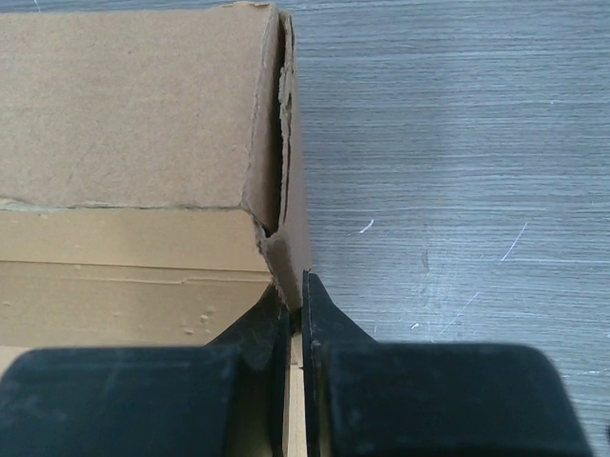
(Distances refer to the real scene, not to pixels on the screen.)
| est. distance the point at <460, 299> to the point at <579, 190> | 97mm |
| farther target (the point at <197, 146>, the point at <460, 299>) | the point at <460, 299> |
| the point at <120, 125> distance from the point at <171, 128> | 10mm |
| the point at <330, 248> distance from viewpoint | 246mm |
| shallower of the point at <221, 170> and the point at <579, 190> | the point at <221, 170> |
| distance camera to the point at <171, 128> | 70mm |
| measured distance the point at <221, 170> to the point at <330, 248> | 184mm |
